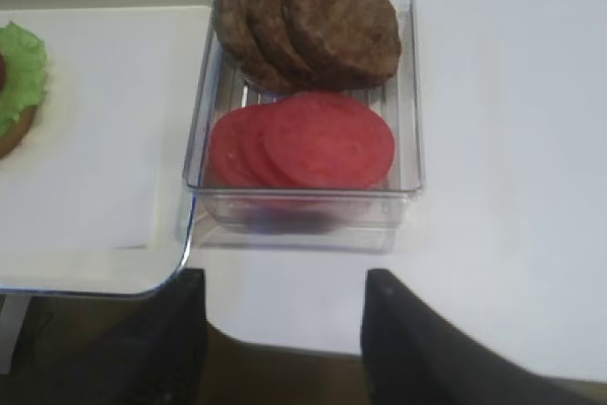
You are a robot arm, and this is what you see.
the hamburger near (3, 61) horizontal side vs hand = left
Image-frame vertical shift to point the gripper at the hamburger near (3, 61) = up
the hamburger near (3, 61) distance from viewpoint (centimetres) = 35.5
